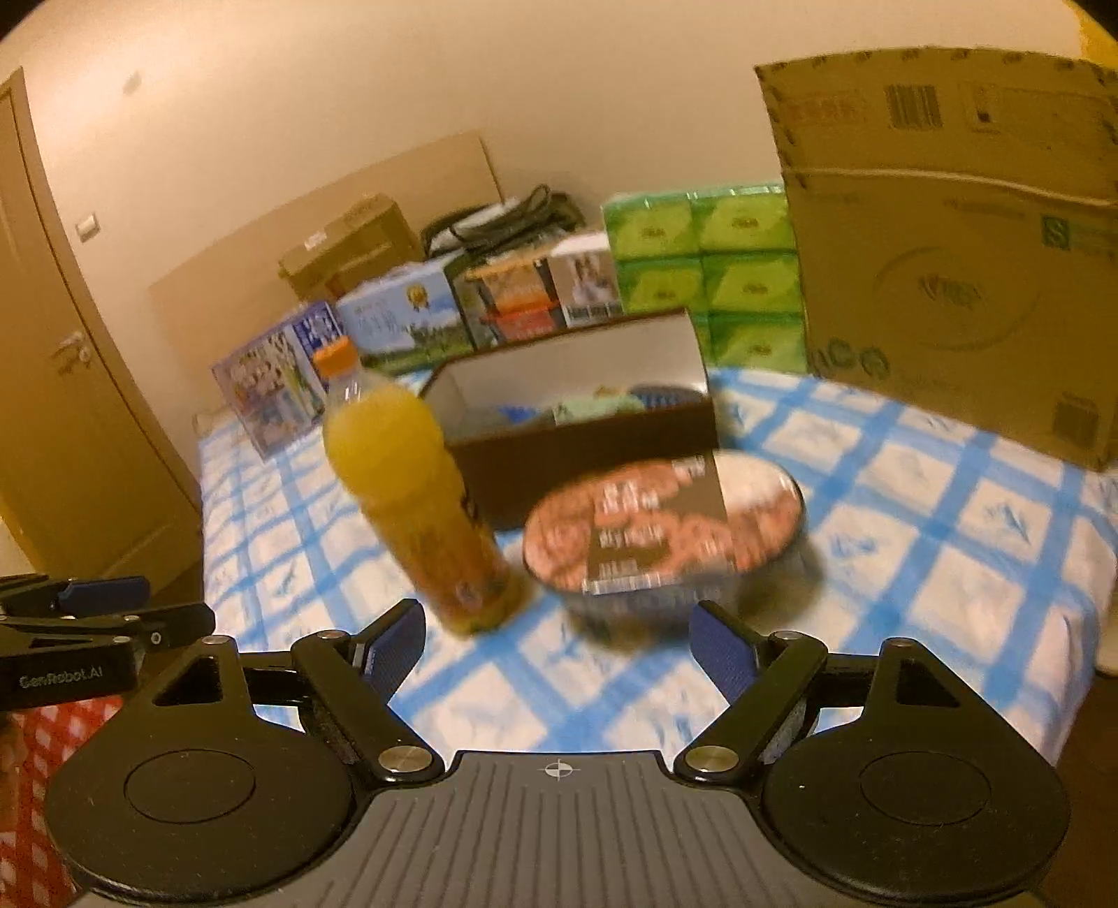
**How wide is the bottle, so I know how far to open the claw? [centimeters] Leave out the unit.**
8

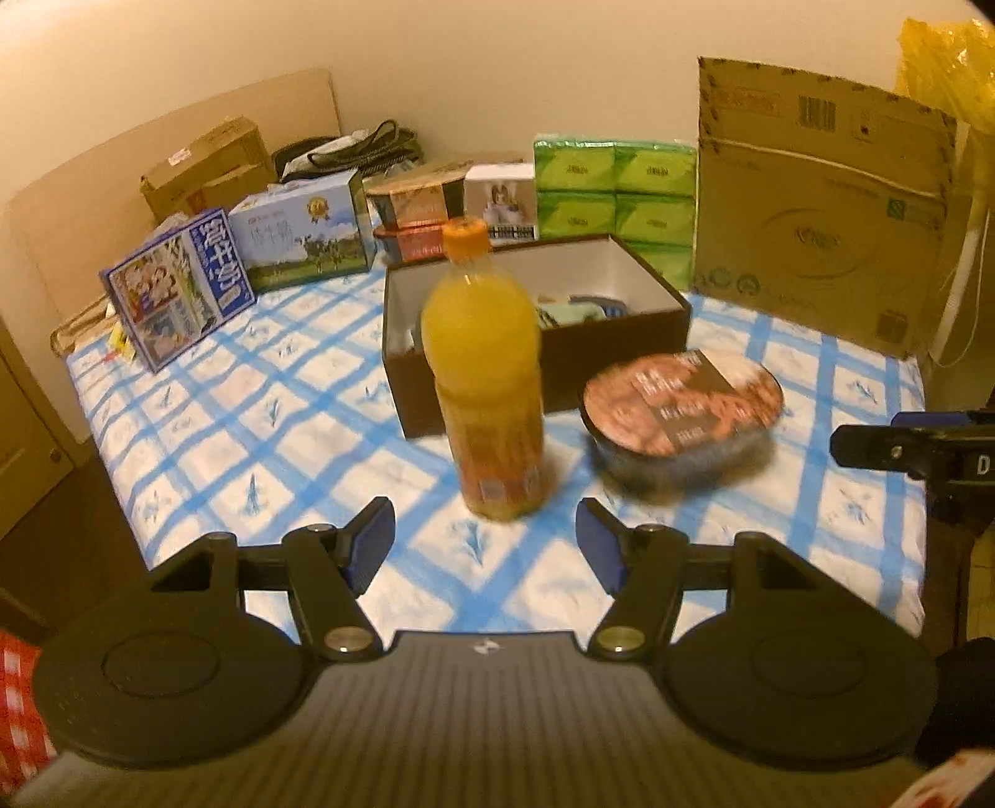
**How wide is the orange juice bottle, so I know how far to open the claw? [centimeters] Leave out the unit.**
8

